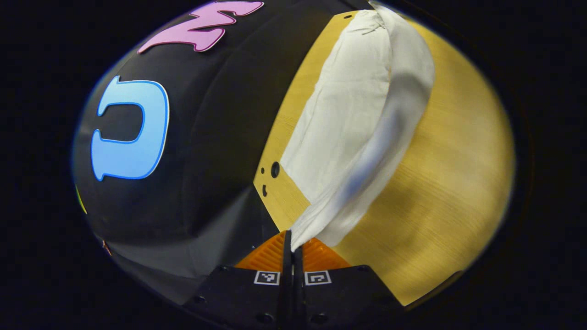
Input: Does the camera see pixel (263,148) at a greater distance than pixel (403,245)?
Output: Yes.
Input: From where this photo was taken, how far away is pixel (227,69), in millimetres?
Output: About 283 mm.
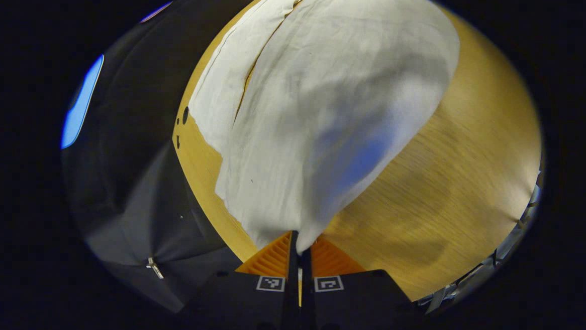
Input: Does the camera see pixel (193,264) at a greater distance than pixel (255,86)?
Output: Yes.
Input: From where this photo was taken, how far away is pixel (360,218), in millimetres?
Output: About 105 mm.
